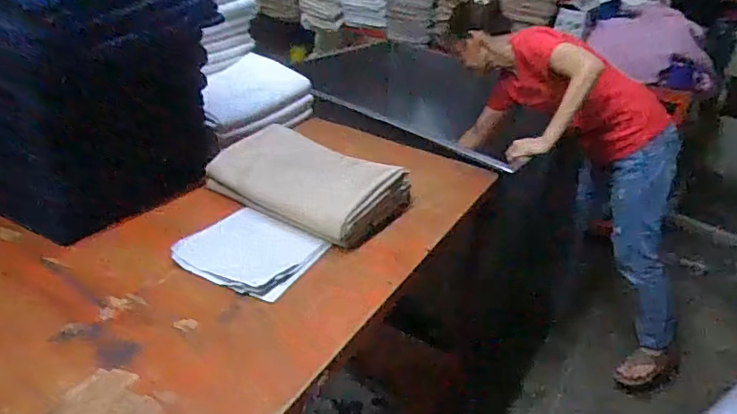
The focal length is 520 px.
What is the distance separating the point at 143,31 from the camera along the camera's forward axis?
39.46 inches

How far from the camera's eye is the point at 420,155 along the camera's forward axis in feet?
4.622

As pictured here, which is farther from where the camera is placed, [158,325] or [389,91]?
[389,91]

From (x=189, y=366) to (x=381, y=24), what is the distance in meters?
2.211

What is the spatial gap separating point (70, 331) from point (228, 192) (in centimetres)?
42.4

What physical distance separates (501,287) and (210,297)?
1180 millimetres

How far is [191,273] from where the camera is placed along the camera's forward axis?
92.3cm

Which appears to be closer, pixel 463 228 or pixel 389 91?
pixel 463 228

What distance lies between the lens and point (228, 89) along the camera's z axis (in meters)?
1.430

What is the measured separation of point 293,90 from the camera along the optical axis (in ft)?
5.107

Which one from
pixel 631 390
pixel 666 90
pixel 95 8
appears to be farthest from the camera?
pixel 666 90

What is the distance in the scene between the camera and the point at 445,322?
1662mm

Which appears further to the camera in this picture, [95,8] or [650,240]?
[650,240]

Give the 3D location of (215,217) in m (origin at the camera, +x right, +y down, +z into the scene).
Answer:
(-0.315, 0.021, 1.073)

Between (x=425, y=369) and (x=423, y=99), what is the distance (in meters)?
1.556

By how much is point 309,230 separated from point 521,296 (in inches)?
40.91

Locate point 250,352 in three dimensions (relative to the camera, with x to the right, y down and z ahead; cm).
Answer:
(-18.3, 22.6, 80.7)

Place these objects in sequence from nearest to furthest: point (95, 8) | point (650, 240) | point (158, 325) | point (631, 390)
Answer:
point (158, 325) → point (95, 8) → point (650, 240) → point (631, 390)

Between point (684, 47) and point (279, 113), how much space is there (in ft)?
6.506

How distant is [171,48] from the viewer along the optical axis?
105.5 cm

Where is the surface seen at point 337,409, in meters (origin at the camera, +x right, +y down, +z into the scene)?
(-0.077, 0.504, 1.295)

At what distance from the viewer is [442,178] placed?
51.77 inches

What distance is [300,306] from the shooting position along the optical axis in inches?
35.23
